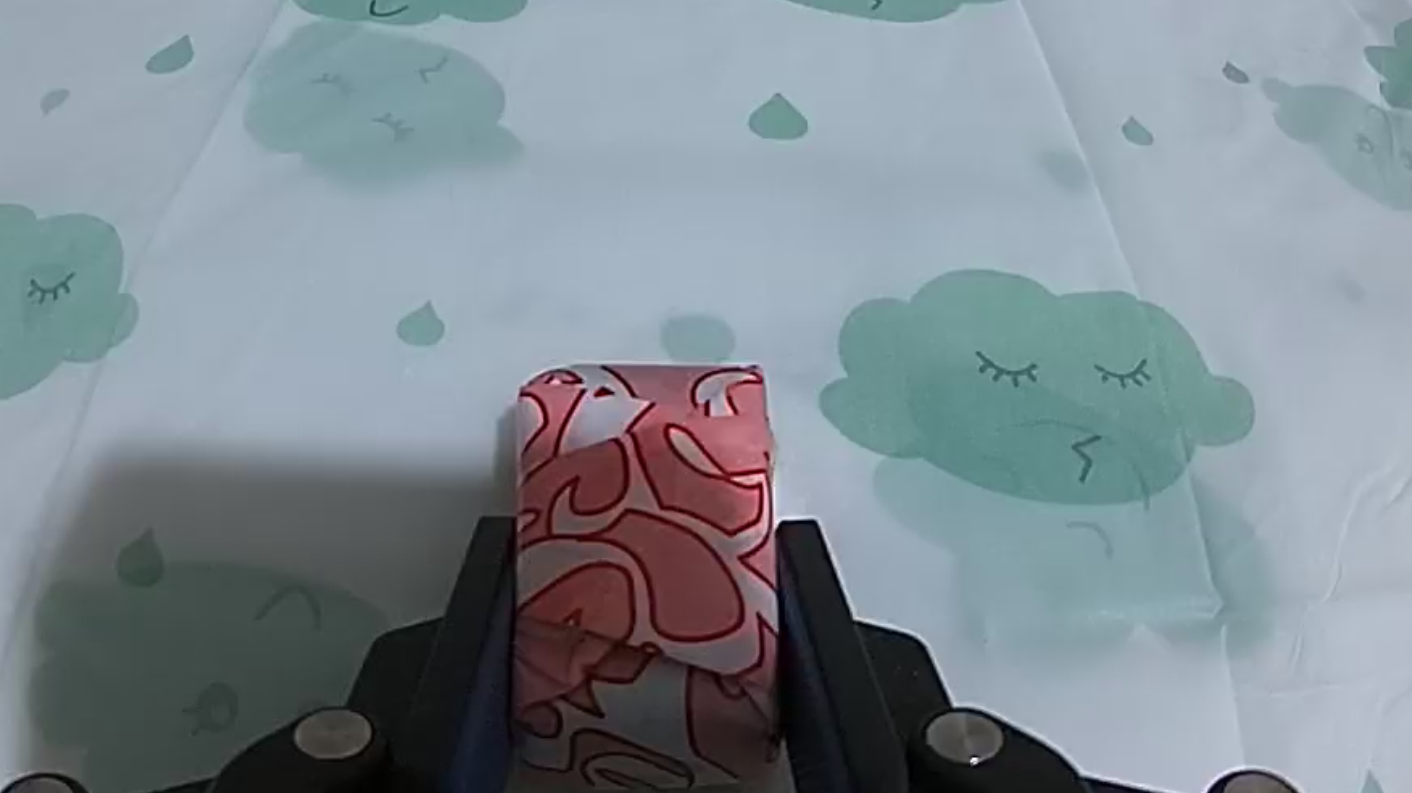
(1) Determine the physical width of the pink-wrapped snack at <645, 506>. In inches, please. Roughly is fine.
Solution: That'd be about 1 in.
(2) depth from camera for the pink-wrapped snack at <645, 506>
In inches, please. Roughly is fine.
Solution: Estimated at 4 in.
